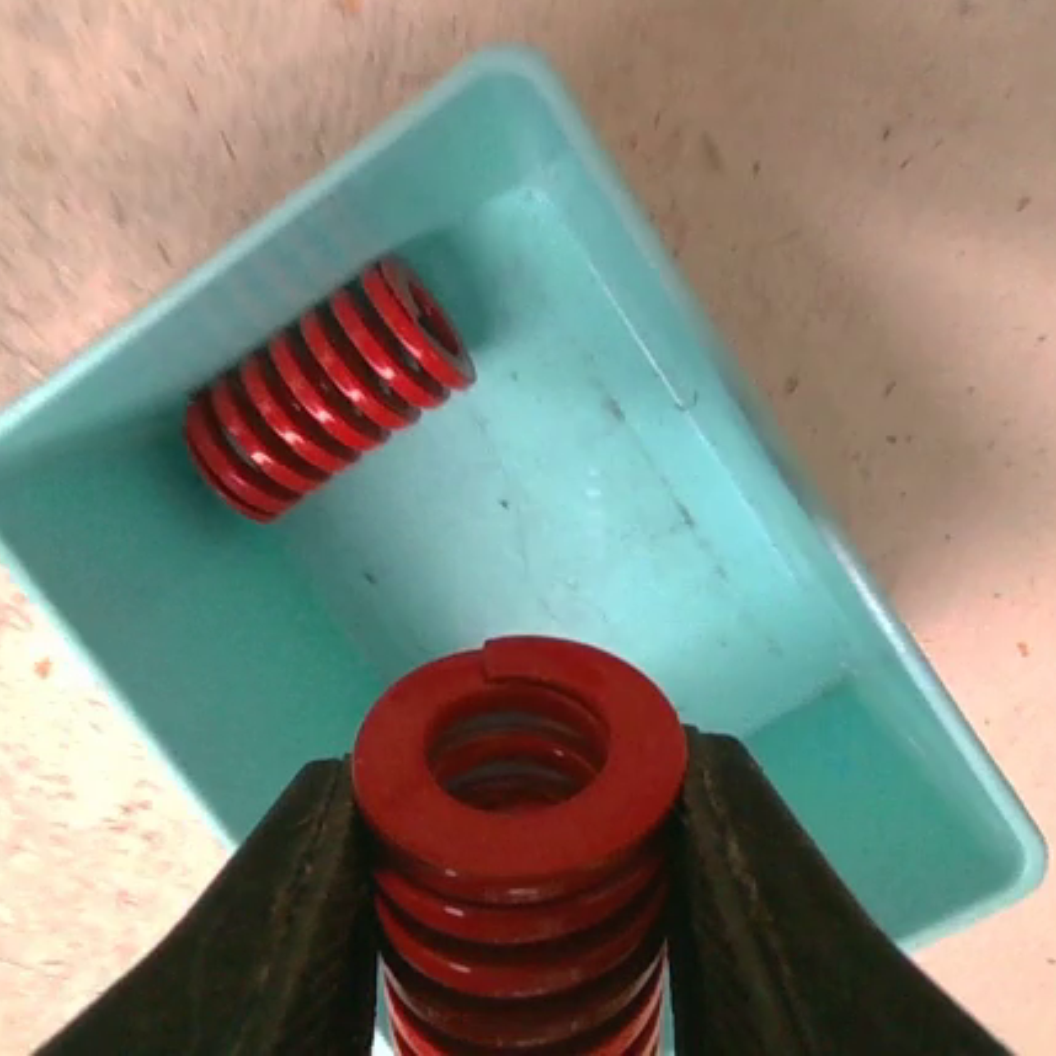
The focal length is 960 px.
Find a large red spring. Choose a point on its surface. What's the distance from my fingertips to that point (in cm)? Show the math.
Where the fingertips would meet: at (503, 791), depth ≈ 9.6 cm
Large red spring: at (520, 761), depth ≈ 9.8 cm
Forward = object depth - fingertip depth = 9.8 - 9.6 = 0.2 cm
Right of the fingertips ≈ 0.2 cm
Down from the fingertips ≈ -0.2 cm
Straight-line distance = √(forward² + right² + down²) = √(0.2² + 0.2² + (-0.2)²) = 0.3 cm
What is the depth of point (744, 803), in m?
0.074
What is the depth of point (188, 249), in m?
0.202
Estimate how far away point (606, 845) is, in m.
0.076
